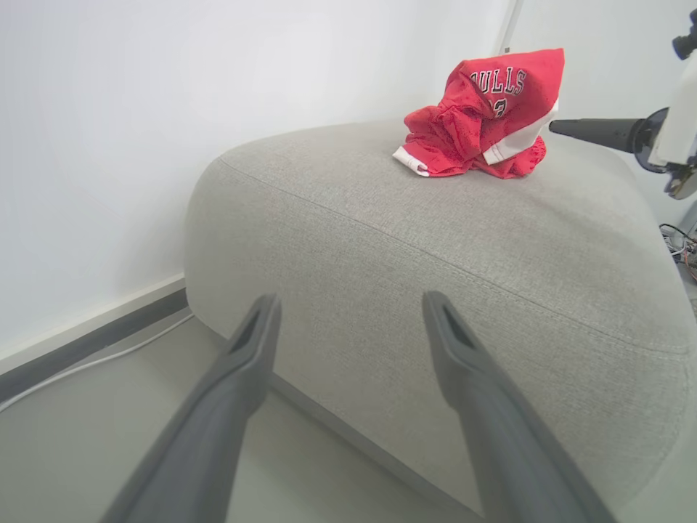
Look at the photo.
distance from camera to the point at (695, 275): 41.8 inches
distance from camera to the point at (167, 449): 2.3 inches
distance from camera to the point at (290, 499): 16.2 inches
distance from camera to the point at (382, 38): 32.3 inches
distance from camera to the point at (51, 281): 18.2 inches
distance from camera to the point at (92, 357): 20.5 inches
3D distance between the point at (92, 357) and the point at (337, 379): 16.1 inches
